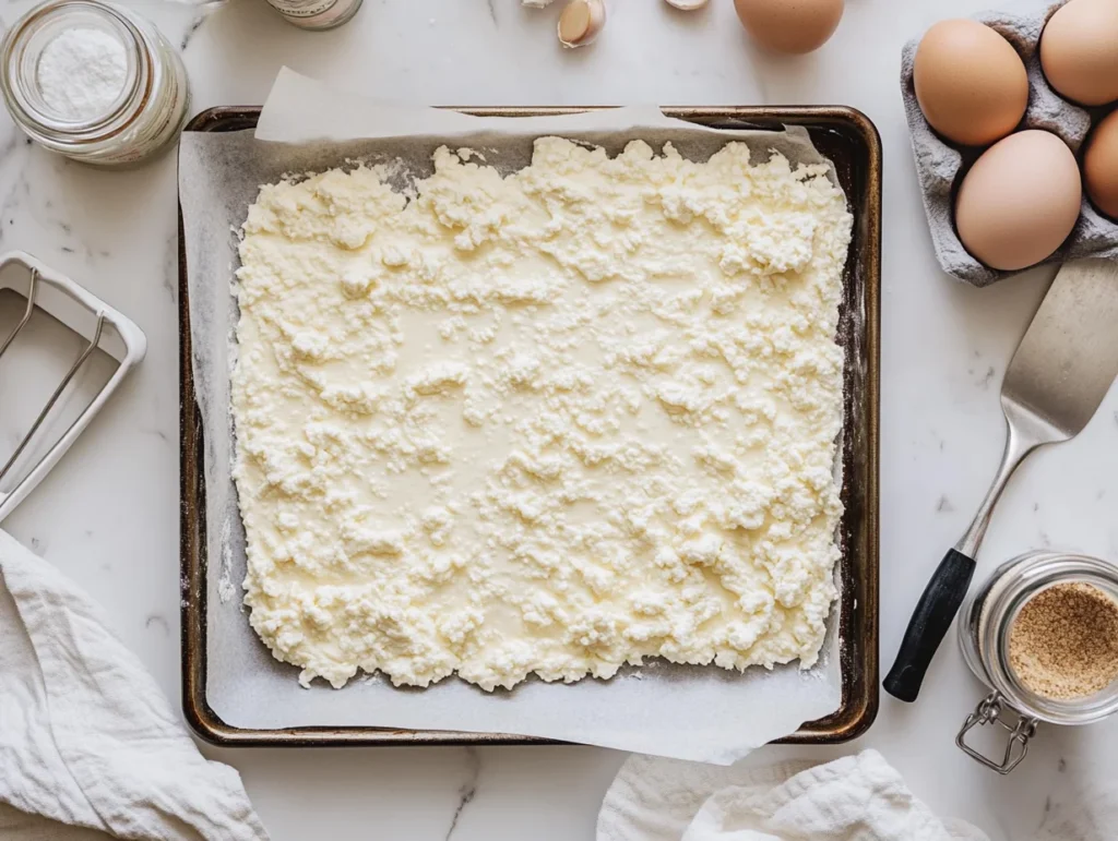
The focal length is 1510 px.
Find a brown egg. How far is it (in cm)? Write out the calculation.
Pixel: (1019, 200)
Edge pixels: (983, 262), (1058, 137)
Size in the image = √((1058 - 983)² + (262 - 137)²) = 146 px
True size ≈ 6.1 cm
Depth = focal length × true size / size in the image = 1510 × 6.1 / 146 = 63.1 cm
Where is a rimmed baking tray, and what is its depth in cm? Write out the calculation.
Pixel: (855, 447)
Edge pixels: (185, 609), (878, 346)
Size in the image = √((878 - 185)² + (609 - 346)²) = 741 px
True size ≈ 32.0 cm
Depth = focal length × true size / size in the image = 1510 × 32.0 / 741 = 65.2 cm
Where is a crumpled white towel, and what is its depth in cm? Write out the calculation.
Pixel: (769, 804)
Edge pixels: (604, 801), (986, 838)
Size in the image = √((986 - 604)² + (838 - 801)²) = 384 px
True size ≈ 16.9 cm
Depth = focal length × true size / size in the image = 1510 × 16.9 / 384 = 66.5 cm
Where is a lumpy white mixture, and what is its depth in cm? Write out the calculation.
Pixel: (542, 415)
Edge pixels: (237, 464), (841, 370)
Size in the image = √((841 - 237)² + (464 - 370)²) = 611 px
True size ≈ 26.6 cm
Depth = focal length × true size / size in the image = 1510 × 26.6 / 611 = 65.7 cm
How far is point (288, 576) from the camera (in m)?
0.660
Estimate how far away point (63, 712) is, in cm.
66.4
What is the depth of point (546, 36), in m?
0.679
